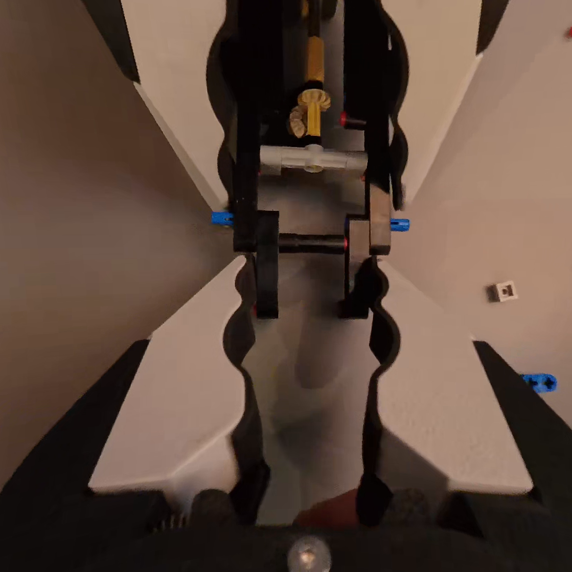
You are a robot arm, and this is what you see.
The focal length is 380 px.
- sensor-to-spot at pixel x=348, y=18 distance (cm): 14
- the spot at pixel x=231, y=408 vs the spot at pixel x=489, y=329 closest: spot at pixel x=231, y=408
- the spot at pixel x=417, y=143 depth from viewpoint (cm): 12
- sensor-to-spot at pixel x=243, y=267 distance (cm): 12
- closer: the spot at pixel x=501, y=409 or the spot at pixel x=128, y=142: spot at pixel x=501, y=409
